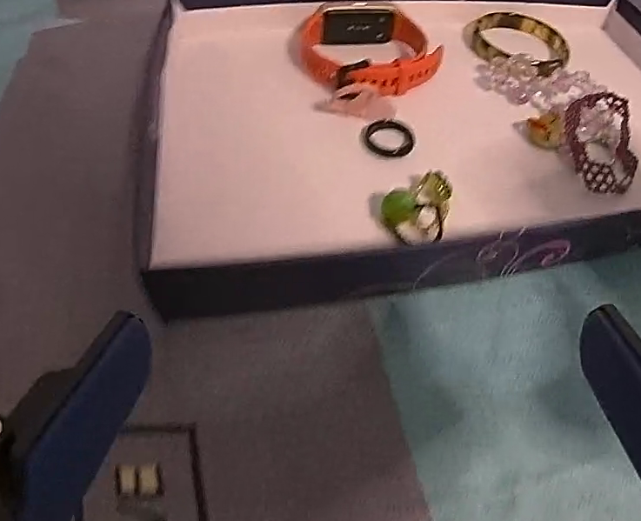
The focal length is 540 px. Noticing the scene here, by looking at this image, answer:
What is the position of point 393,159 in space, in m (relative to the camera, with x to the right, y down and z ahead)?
(0.032, -0.044, 0.228)

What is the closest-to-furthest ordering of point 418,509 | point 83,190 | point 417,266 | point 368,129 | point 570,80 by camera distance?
point 418,509, point 417,266, point 83,190, point 368,129, point 570,80

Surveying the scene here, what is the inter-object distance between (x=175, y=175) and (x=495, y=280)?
0.14m

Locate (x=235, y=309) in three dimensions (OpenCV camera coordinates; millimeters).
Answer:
(-28, 17, 177)

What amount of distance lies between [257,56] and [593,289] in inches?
7.94

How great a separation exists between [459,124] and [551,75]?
0.08 m

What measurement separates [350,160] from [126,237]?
3.90 inches

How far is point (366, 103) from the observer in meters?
0.24

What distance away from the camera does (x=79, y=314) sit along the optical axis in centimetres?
17.6

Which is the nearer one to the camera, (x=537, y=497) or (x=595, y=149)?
(x=537, y=497)

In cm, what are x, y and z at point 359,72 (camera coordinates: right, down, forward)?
(1.8, -8.7, 23.8)

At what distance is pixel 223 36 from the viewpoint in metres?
0.28

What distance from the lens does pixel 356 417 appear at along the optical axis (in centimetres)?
16.3

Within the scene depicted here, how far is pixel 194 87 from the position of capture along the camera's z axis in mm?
252

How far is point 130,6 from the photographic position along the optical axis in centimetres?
31.1

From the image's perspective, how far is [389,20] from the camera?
10.58 inches

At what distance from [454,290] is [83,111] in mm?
191

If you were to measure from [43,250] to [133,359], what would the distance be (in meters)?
0.11

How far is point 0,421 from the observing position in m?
0.07

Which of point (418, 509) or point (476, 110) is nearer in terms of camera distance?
point (418, 509)

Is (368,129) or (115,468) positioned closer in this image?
(115,468)

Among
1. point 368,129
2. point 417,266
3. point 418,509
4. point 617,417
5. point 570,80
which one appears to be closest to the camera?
point 617,417

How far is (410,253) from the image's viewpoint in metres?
0.17
